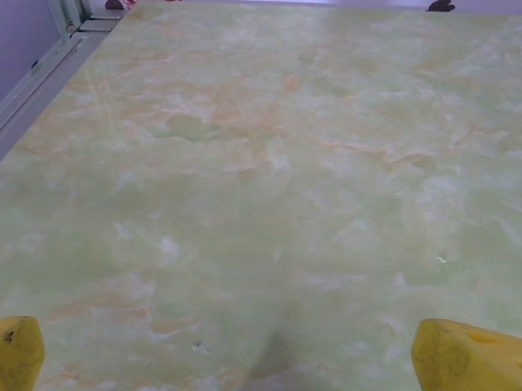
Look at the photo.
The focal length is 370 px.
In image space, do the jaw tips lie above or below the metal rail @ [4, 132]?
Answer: below
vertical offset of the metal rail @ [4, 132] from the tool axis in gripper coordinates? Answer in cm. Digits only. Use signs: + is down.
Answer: 2.4
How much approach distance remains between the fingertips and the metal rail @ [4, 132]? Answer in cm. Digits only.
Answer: 20.5
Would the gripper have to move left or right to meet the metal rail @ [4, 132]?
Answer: left
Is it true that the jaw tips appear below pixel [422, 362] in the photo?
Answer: no
